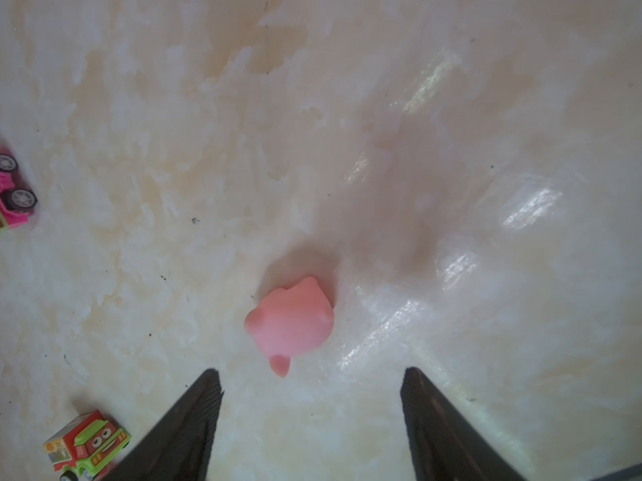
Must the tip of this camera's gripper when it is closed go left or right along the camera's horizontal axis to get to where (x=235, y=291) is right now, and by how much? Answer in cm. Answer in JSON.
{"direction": "left", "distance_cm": 4.4}

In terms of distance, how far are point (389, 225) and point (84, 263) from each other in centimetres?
19.8

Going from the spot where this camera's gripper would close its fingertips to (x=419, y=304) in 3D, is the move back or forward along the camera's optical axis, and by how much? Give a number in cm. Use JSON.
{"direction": "forward", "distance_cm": 3.5}

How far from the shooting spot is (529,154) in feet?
0.34

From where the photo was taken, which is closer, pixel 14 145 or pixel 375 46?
pixel 375 46

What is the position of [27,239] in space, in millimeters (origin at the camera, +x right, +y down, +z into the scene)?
(-206, -1, 181)

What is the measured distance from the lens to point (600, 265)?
0.11 meters

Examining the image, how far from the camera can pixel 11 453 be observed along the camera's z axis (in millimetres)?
282

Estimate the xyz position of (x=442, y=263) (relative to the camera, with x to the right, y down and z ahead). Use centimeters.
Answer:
(5.4, 0.9, 12.3)

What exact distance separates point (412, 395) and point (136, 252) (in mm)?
165

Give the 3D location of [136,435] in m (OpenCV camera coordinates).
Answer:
(-0.150, 0.147, 0.218)

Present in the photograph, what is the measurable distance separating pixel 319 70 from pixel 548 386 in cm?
16.7

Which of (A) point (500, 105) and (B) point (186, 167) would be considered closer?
(A) point (500, 105)

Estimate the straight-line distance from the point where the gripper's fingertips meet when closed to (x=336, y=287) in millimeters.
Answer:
50

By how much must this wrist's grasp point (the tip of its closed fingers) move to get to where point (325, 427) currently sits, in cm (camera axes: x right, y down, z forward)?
(0.7, 6.0, 7.2)

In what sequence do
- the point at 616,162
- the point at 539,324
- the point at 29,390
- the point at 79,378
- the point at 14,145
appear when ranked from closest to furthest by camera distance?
the point at 616,162 → the point at 539,324 → the point at 14,145 → the point at 79,378 → the point at 29,390

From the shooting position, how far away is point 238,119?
0.406 feet

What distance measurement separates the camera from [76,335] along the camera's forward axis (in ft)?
0.65

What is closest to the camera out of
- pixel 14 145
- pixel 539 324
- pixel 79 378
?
pixel 539 324

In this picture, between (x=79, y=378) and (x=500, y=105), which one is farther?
(x=79, y=378)

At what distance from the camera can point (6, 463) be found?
29.1 cm

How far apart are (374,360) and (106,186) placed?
17.8 cm

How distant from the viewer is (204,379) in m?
0.08

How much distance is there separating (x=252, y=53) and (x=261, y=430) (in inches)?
8.15

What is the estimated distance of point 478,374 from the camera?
135 millimetres

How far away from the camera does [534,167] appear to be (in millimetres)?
105

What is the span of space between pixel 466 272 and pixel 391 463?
119 mm
